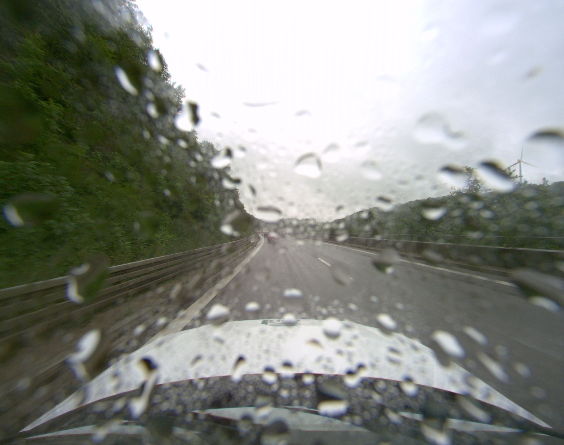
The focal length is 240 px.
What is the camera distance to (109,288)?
4.19m

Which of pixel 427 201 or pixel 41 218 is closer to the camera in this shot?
pixel 41 218

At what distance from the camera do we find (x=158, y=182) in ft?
45.9

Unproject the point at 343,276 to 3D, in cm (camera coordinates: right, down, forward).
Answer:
(205, 180, 796)

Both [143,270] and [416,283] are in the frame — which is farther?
[416,283]

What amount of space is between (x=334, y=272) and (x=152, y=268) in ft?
19.6

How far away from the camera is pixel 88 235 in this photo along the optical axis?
6.58 meters

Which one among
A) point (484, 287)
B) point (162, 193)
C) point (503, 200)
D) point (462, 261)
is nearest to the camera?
point (484, 287)

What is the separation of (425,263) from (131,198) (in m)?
12.7

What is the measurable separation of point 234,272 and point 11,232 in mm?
5907

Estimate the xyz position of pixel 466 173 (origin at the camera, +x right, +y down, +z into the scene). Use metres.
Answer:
(15.94, -4.13, 20.92)

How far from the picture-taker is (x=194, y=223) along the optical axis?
15.7 meters

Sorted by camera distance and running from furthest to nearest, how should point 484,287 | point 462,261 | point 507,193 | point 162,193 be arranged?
point 507,193, point 162,193, point 462,261, point 484,287

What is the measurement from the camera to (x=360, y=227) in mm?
42756

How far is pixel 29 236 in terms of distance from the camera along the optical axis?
4.64 meters

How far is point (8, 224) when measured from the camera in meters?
4.48

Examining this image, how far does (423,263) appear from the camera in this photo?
424 inches

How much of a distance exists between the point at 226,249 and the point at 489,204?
815 inches

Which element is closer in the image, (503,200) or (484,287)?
(484,287)

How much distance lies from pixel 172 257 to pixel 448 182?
2361 cm

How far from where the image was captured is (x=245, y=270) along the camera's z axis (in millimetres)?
9185

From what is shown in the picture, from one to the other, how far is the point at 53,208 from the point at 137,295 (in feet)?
10.3

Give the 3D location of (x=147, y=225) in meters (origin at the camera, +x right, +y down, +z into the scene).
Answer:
(-5.63, 0.15, 9.71)
